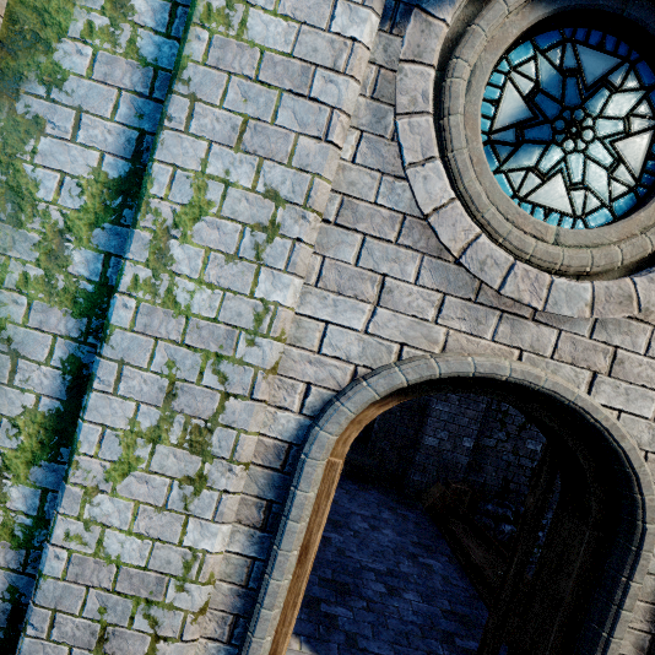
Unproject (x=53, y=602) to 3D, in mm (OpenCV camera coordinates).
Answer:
(-1575, 1589, 2175)

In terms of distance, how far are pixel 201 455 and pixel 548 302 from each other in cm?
222

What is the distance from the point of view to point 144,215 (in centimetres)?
220

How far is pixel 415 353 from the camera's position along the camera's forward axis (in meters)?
2.35

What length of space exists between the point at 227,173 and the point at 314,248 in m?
0.62

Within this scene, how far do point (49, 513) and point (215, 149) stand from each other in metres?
2.40

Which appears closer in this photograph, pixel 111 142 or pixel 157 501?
pixel 157 501

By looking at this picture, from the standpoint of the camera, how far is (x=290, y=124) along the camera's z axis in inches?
87.5

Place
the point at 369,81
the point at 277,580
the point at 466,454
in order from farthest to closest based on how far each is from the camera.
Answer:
the point at 466,454 > the point at 369,81 > the point at 277,580

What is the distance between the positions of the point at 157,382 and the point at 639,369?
114 inches

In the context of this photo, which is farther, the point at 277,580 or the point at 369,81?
the point at 369,81

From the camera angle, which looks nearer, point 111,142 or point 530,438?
point 111,142

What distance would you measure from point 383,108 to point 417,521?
6.56 m

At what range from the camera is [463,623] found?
4.29m

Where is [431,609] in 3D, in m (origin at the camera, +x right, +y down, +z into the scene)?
(1.22, 3.32, 4.40)

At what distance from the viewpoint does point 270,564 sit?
87.3 inches

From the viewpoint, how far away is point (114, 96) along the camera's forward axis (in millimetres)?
2405

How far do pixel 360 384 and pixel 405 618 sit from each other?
349 cm

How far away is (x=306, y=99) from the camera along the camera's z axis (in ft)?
7.31

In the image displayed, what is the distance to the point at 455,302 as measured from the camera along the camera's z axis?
2362 millimetres

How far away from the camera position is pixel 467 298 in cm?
236

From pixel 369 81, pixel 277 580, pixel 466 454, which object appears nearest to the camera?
pixel 277 580

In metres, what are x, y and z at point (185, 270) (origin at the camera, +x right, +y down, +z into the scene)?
(-0.78, -0.31, 2.21)
